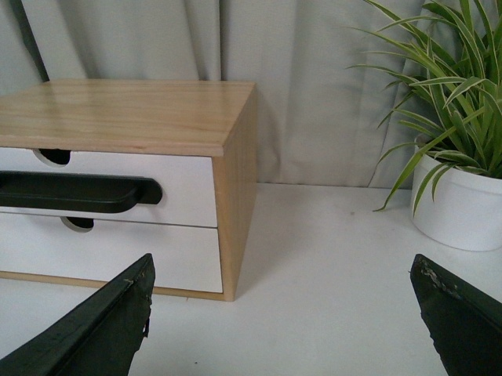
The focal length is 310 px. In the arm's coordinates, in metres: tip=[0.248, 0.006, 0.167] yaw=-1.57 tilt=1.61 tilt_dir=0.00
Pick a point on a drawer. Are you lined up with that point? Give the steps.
Drawer: at (184, 181)
Where the gripper would land if lowered straight down: below the picture
Error right in the picture: about -0.072 m
Error up in the picture: about 0.186 m
Picture right, in the arm's axes = (cos(yaw), sin(yaw)) = (cos(-1.57), sin(-1.57)) = (0.001, -1.000)
Picture up, in the arm's axes = (-sin(yaw), cos(yaw)) = (1.000, 0.001)
Move = error right * picture right + error up * picture up = -0.072 * (0.001, -1.000) + 0.186 * (1.000, 0.001) = (0.186, 0.072) m
Goal = tip + move = (0.248, 0.006) + (0.186, 0.072) = (0.434, 0.078) m
Length of the move = sqrt(0.186^2 + 0.072^2) = 0.199 m
Lined up (within 0.02 m)? 0.199 >= 0.02, so no
